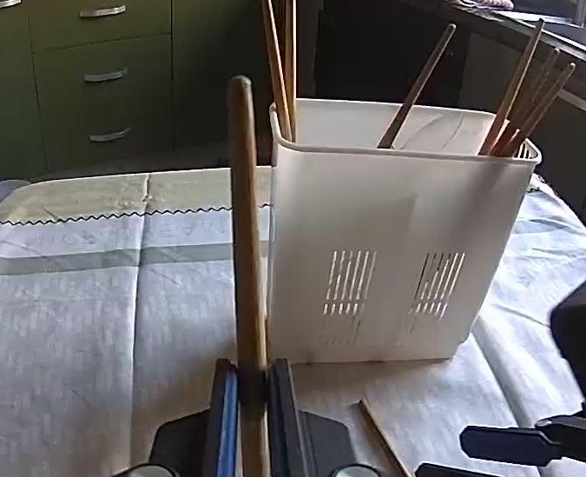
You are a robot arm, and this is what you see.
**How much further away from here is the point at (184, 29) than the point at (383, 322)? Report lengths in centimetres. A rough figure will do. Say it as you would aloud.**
One hundred thirty-six centimetres

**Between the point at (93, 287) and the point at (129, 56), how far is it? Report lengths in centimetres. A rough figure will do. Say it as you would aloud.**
One hundred forty-seven centimetres

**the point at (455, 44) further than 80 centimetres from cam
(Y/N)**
Y

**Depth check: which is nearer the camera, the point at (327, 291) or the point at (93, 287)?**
The point at (327, 291)

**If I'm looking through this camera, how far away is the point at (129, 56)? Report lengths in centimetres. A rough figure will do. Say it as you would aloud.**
One hundred sixty-five centimetres

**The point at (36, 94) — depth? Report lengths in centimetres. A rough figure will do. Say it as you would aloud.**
One hundred fifty-five centimetres

